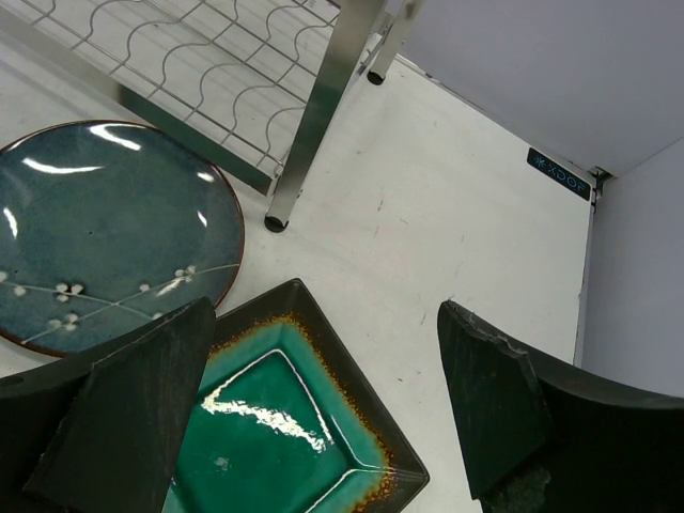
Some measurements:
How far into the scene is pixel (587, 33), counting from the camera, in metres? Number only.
0.497
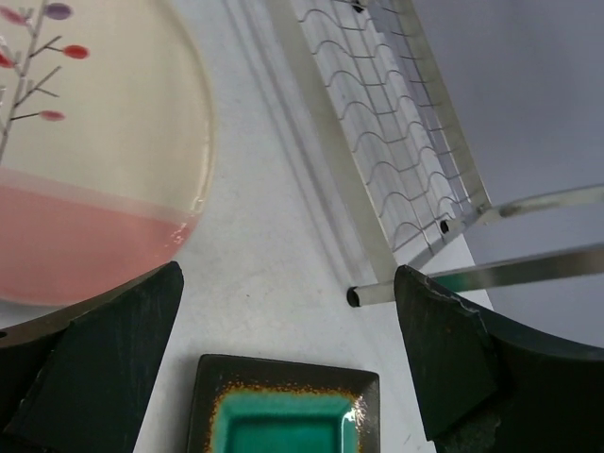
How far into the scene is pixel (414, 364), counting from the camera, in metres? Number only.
0.123
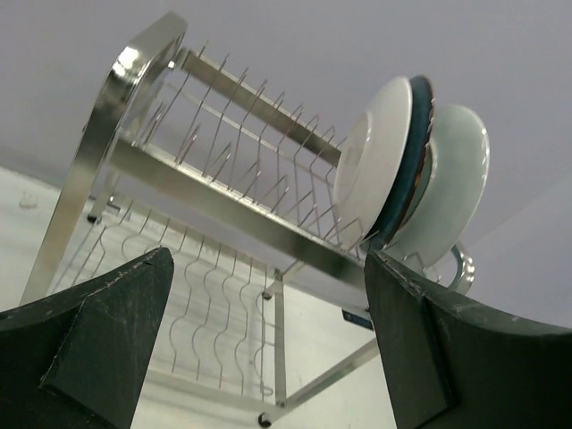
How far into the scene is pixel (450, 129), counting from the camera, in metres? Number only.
0.378
